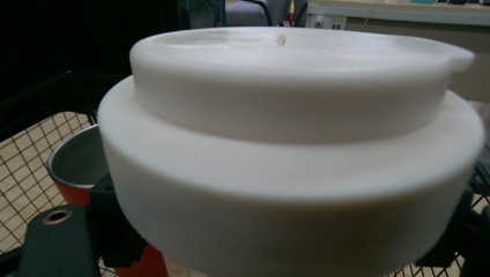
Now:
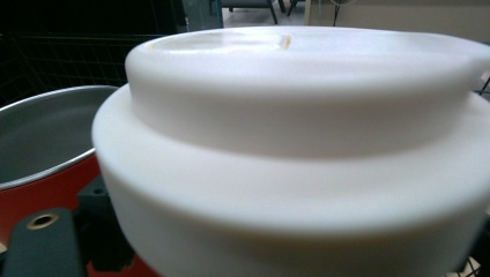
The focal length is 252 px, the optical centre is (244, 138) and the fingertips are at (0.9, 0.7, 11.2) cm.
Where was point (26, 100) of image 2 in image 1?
[85, 130]
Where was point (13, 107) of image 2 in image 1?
[77, 136]
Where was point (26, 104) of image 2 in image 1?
[85, 133]
